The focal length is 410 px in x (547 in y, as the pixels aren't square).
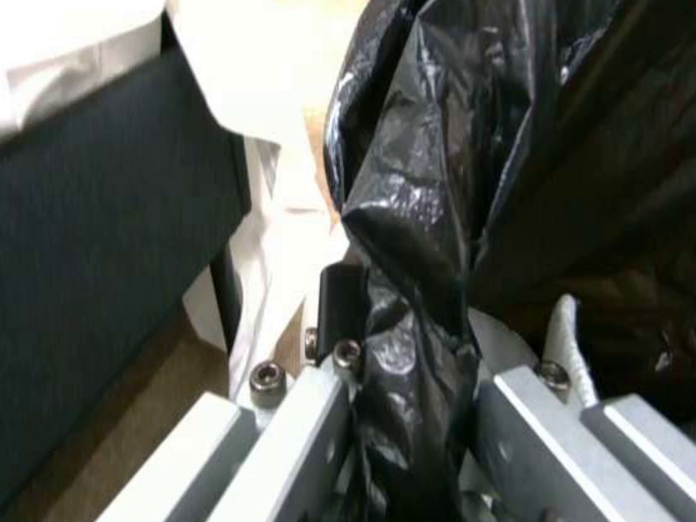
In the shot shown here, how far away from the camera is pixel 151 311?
0.325 m

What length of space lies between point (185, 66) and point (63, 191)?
0.112 m

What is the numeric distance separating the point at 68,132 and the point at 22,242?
0.053 metres

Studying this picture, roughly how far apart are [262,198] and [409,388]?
1.144ft

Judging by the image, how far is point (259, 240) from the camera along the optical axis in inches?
18.29

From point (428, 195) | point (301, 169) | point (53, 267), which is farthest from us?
point (301, 169)

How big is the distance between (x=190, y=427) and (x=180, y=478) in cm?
1.1

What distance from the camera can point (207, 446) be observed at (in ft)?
0.271

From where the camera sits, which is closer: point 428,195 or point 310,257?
point 428,195

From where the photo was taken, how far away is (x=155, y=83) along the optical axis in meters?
0.281

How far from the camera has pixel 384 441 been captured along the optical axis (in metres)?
0.099

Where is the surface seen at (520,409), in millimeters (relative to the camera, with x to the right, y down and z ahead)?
(37, 24, 89)

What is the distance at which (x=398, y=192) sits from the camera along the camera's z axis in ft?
0.329

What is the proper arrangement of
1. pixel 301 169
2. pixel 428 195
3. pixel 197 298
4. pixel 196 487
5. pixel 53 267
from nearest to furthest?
pixel 196 487 < pixel 428 195 < pixel 53 267 < pixel 301 169 < pixel 197 298

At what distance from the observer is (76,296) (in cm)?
26.2

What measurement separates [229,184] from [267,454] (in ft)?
1.045

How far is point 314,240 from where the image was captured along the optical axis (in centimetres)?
44.8

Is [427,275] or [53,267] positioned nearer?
[427,275]

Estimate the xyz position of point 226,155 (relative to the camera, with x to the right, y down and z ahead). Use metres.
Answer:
(-0.108, -0.070, 0.360)

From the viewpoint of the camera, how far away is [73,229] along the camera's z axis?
0.819 feet

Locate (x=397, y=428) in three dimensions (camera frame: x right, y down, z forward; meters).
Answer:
(0.012, 0.030, 0.098)

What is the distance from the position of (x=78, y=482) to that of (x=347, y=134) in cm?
48.7

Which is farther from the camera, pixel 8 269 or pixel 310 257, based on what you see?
pixel 310 257
